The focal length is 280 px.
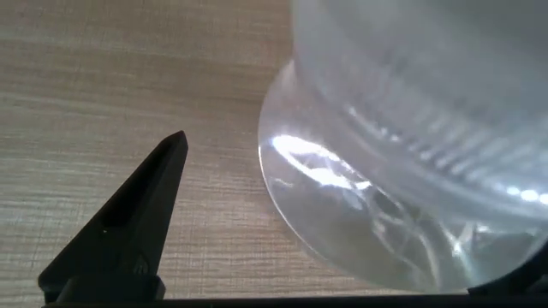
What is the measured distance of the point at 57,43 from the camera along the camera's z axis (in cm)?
20.4

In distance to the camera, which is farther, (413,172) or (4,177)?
(413,172)

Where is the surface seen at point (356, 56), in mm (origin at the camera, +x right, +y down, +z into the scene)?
(76, -88, 254)

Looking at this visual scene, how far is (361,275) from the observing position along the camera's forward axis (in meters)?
0.190

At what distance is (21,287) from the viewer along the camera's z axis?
15.3 cm

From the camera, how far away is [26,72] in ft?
0.634

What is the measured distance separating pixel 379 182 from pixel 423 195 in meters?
0.036

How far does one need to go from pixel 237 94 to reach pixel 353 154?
0.100m

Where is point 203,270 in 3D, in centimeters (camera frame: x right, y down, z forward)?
(-4.4, 7.3, 17.3)

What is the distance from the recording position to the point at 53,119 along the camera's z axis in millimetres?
186

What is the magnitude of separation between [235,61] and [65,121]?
12.8 centimetres

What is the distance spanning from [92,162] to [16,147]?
0.154ft

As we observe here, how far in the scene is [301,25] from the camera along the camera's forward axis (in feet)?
0.839

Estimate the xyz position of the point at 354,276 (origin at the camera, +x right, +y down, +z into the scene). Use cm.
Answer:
(5.5, 8.5, 19.0)

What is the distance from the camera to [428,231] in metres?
0.197

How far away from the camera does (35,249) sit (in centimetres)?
16.0

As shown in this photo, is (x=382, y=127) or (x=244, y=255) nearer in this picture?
(x=244, y=255)

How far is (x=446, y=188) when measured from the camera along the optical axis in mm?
220

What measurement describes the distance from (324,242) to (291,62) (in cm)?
14.9

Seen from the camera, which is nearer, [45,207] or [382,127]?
[45,207]

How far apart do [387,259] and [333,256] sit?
3.8 centimetres
